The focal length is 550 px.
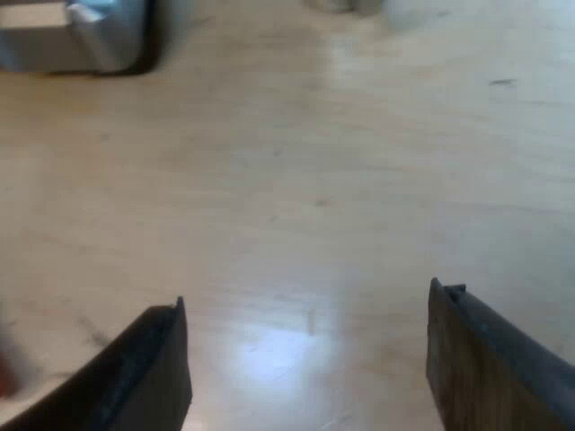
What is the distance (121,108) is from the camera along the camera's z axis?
33.1 centimetres

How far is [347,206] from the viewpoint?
29.9 centimetres

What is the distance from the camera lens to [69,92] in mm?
339

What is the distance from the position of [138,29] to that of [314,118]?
0.11 metres

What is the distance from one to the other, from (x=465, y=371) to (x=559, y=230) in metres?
0.21

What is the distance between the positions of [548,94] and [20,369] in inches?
12.93

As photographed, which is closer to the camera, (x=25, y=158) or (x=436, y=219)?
(x=436, y=219)

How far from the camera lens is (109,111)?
13.09 inches

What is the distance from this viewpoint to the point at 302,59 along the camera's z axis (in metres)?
0.32

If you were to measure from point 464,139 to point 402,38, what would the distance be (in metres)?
0.07

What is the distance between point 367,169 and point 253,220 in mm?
69

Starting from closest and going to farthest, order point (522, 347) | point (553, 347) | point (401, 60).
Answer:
point (522, 347), point (553, 347), point (401, 60)

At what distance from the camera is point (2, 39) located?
0.31 m

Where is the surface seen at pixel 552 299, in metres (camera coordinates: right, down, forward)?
(0.127, 0.037, 0.273)

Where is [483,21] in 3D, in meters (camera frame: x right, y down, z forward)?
(0.104, -0.112, 0.305)

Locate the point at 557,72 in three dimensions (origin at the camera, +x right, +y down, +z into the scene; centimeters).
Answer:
(13.9, -8.1, 29.4)

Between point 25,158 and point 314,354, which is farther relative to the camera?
point 25,158

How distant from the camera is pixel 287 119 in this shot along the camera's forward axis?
313mm

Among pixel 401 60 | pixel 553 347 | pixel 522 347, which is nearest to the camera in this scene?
pixel 522 347

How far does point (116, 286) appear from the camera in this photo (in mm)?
314

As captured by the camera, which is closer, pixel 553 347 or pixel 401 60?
pixel 553 347

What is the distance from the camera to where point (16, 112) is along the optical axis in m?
0.34

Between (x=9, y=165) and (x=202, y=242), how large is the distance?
133mm
